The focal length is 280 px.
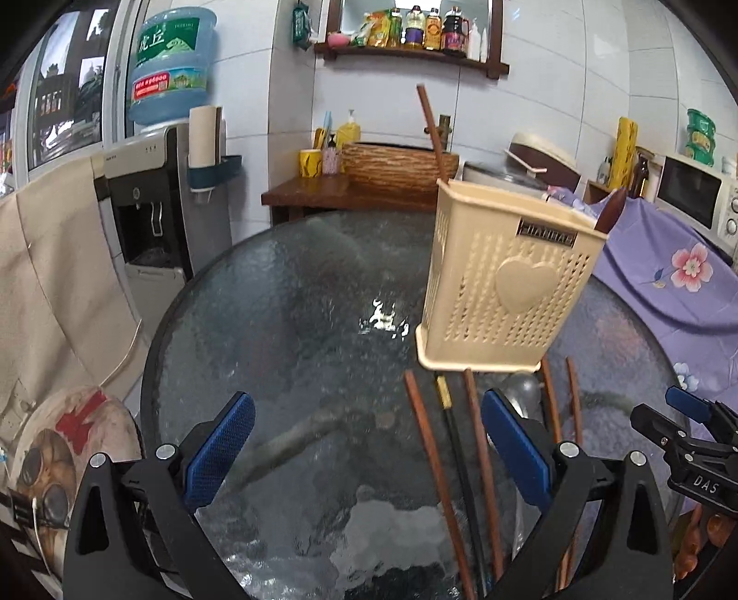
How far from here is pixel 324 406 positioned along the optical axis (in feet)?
0.709

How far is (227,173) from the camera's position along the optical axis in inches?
25.75

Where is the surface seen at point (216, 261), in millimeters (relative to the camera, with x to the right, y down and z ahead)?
(-242, -78, 400)

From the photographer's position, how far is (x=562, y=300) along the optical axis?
0.654ft

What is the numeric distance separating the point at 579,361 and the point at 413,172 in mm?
642

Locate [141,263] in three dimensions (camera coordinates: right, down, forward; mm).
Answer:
(-747, -155, 701)

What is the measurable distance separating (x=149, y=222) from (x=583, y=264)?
3.194 feet

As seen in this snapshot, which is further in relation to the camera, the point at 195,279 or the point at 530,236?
the point at 195,279

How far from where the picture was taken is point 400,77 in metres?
0.851

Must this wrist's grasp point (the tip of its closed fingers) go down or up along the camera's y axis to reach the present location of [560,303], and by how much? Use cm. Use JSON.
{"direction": "up", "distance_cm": 4.1}

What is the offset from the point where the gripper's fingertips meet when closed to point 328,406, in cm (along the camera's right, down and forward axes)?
(-3.2, 4.2, 8.6)

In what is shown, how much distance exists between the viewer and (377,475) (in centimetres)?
17.1

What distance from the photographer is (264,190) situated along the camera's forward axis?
815mm

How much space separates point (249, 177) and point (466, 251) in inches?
33.66

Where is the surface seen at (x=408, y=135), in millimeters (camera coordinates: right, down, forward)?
(165, -719, 1001)

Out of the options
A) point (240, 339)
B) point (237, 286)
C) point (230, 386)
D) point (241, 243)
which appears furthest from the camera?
point (241, 243)

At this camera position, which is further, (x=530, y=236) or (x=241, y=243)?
(x=241, y=243)

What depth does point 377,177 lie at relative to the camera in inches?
29.40

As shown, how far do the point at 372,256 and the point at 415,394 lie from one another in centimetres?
26.8

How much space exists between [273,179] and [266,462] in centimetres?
88.1

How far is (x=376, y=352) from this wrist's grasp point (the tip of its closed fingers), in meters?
0.139

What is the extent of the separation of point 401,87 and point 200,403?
1.224m

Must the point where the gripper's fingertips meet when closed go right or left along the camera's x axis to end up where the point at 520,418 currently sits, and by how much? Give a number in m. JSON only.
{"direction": "right", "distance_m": 0.052}

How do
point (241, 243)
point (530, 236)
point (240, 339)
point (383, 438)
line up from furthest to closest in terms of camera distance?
point (241, 243), point (240, 339), point (383, 438), point (530, 236)

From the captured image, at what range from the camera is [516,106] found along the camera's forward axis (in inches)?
32.78

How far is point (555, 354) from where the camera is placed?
279mm
